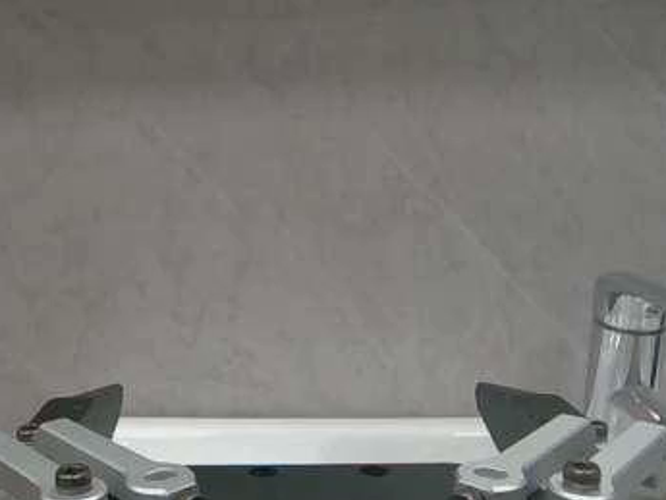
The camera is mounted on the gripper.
The spot at pixel (47, 68) is at a depth of 51.8 cm.
The straight-line distance between the spot at pixel (286, 435) and the spot at pixel (51, 201) is 24.2 cm.
The offset in depth of the spot at pixel (423, 329) relative to the spot at pixel (609, 398) is 7.6 cm.
The camera sees the spot at pixel (51, 201) at a depth of 53.7 cm.
The spot at pixel (8, 307) lies at roughly 55.3 cm from the camera.
The segment joining the spot at pixel (246, 354) and the spot at pixel (423, 329) has a length of 13.1 cm.
By my estimate, the spot at pixel (286, 435) is 55.8 cm from the camera.
The spot at pixel (246, 354) has a depth from the camera of 56.4 cm.
